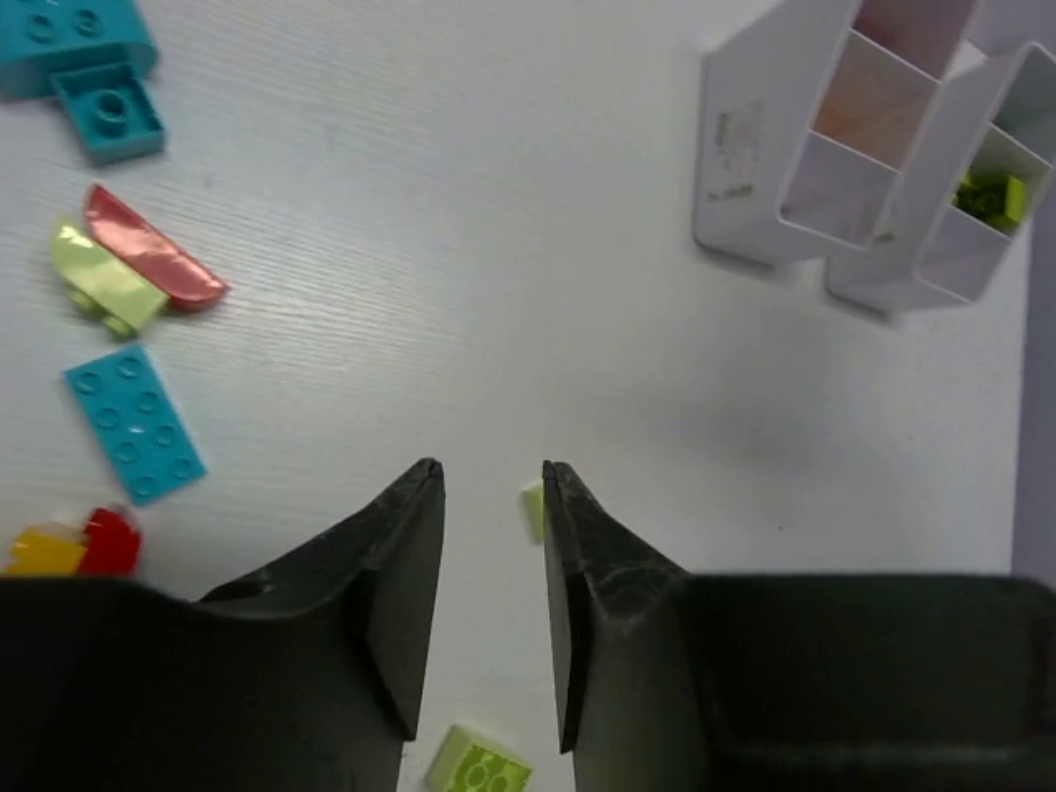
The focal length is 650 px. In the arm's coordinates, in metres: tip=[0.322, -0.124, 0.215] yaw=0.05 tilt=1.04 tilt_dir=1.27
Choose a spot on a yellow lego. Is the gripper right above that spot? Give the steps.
Yellow lego: at (108, 287)
Where the gripper would land: (300, 455)
Error right in the picture ≈ -0.085 m
Error up in the picture ≈ 0.068 m
Picture right, in the arm's axes = (cos(yaw), sin(yaw)) = (cos(0.05), sin(0.05)) = (0.999, 0.050)
Picture up, in the arm's axes = (-sin(yaw), cos(yaw)) = (-0.050, 0.999)
Move = error right · picture right + error up · picture up = -0.085 · (0.999, 0.050) + 0.068 · (-0.050, 0.999) = (-0.088, 0.064) m
Target = tip + move = (0.322, -0.124) + (-0.088, 0.064) = (0.234, -0.060) m
Length of the move = √((-0.088)² + 0.064²) = 0.109 m
Lined up (within 0.02 m)? 0.109 ≥ 0.02, so no
